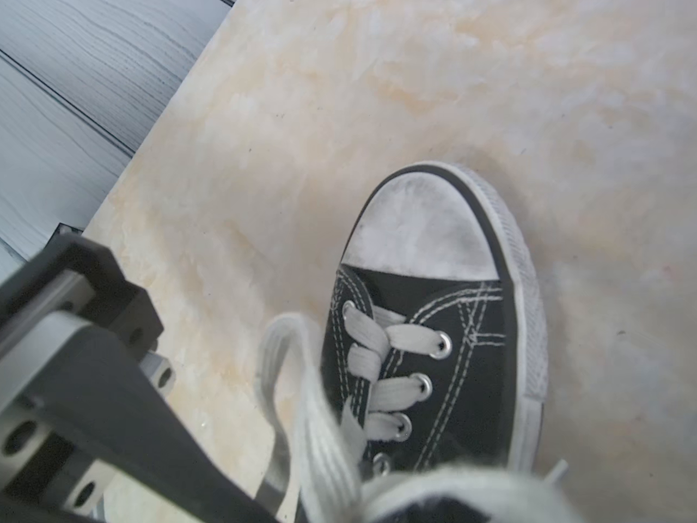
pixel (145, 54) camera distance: 46 cm.
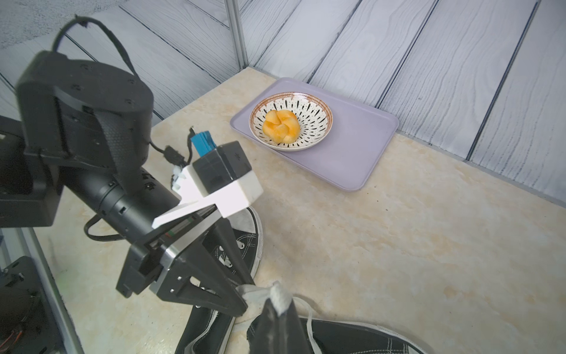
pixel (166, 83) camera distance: 58 cm.
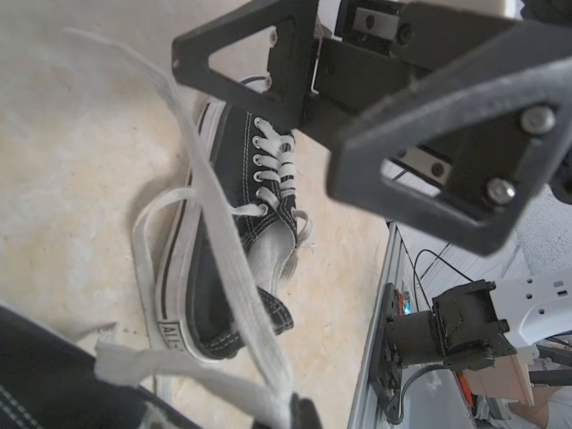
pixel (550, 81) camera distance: 9 cm.
